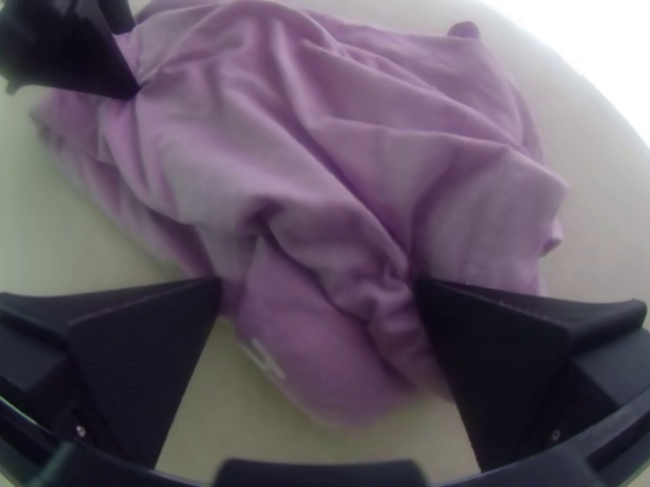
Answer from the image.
From the viewpoint of this photo, the spot at pixel (x=119, y=374) is 50 millimetres away.
Between the spot at pixel (x=404, y=454) and the spot at pixel (x=469, y=309), the lens is nearest to the spot at pixel (x=469, y=309).
In camera coordinates, the spot at pixel (x=462, y=403) has a depth of 77 millimetres.
From the spot at pixel (x=119, y=374) to the spot at pixel (x=374, y=454) it is 109 millimetres.
In camera coordinates, the spot at pixel (x=273, y=64) has a depth of 114 millimetres.
The camera sees the spot at pixel (x=427, y=130) at a depth of 105 millimetres.
The distance from the camera to the spot at pixel (x=374, y=454) comes out to 112 millimetres.
